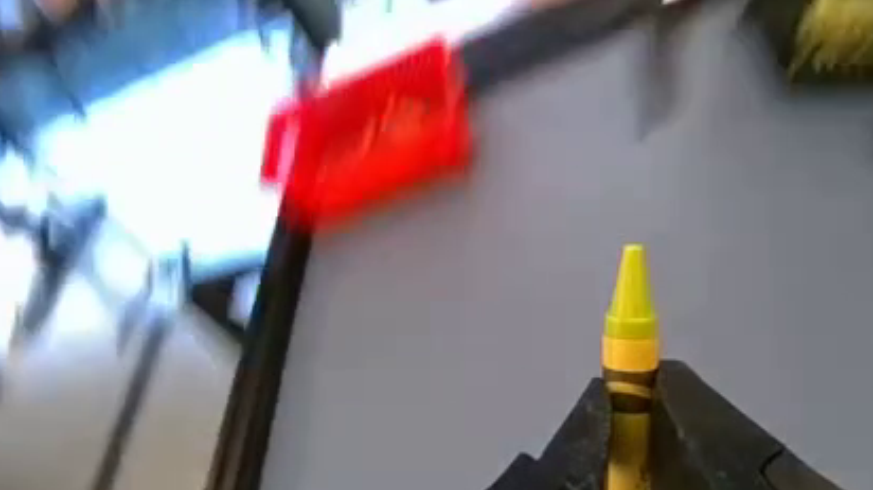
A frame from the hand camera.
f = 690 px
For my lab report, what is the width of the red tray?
148 millimeters.

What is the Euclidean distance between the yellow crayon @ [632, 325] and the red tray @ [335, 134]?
497 millimeters.

